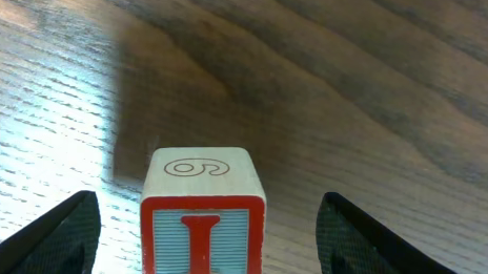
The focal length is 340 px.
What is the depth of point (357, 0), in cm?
10.2
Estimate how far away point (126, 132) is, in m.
0.107
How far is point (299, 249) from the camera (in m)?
0.119
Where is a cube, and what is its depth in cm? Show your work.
Location: (204, 197)
Edge pixels: (141, 213), (265, 213)
Apparent span = 265 - 141 = 124 px
True span ≈ 3.0 cm
Distance = focal length * true span / apparent span = 340 * 3.0 / 124 = 8.2 cm
